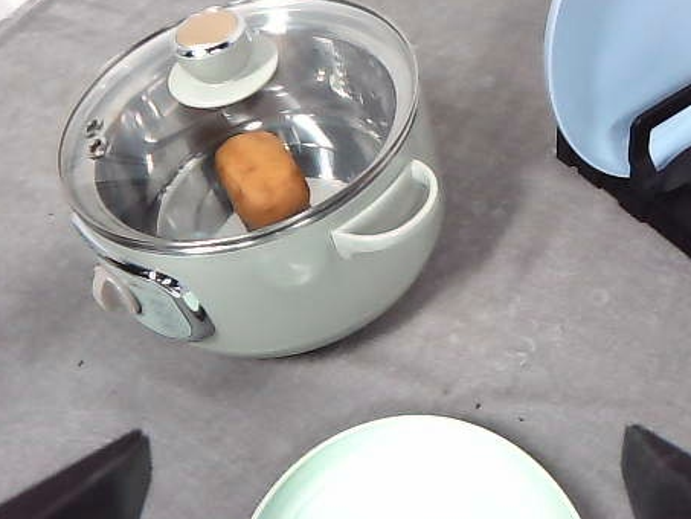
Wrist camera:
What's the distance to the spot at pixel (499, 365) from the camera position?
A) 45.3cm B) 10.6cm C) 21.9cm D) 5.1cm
A)
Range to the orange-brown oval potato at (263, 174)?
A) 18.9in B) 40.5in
A)
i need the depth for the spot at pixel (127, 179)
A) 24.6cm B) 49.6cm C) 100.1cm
B)
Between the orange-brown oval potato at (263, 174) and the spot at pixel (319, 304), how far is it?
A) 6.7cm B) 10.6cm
B)
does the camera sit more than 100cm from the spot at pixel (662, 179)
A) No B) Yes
A)
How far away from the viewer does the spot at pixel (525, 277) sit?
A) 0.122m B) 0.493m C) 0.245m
B)
